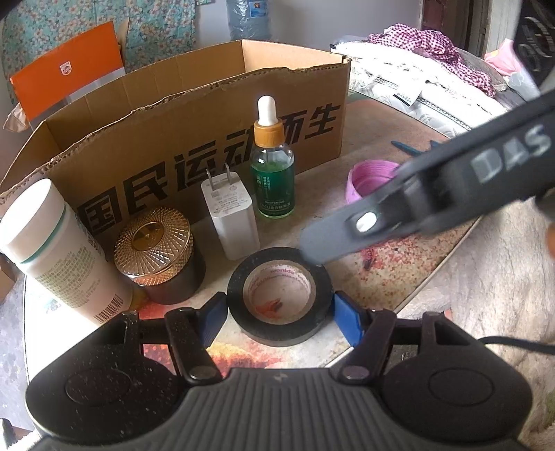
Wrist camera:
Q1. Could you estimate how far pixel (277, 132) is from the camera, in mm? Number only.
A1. 166

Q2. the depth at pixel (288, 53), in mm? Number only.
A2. 243

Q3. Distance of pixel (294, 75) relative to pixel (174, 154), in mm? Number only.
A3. 107

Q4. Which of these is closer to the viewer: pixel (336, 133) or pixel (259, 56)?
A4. pixel (336, 133)

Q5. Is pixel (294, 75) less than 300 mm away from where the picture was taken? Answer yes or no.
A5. Yes

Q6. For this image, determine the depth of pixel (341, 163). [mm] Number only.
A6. 268

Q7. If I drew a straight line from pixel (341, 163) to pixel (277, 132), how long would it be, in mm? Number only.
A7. 123

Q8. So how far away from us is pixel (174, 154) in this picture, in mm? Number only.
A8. 165

